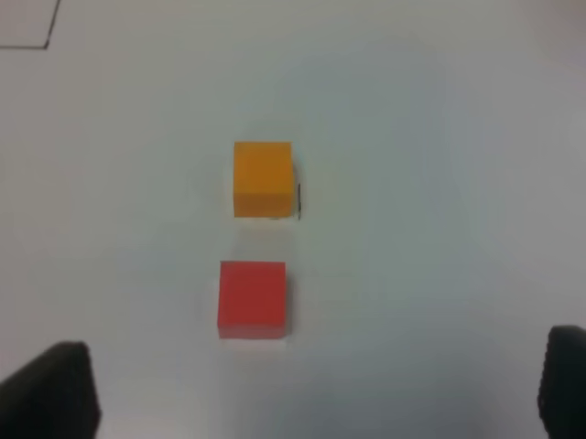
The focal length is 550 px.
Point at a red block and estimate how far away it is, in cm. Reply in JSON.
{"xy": [253, 299], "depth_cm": 32.9}
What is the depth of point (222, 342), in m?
0.351
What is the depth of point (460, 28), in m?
0.485
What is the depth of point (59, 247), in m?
0.372
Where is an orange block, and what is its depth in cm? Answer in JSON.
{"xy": [262, 178], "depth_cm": 36.3}
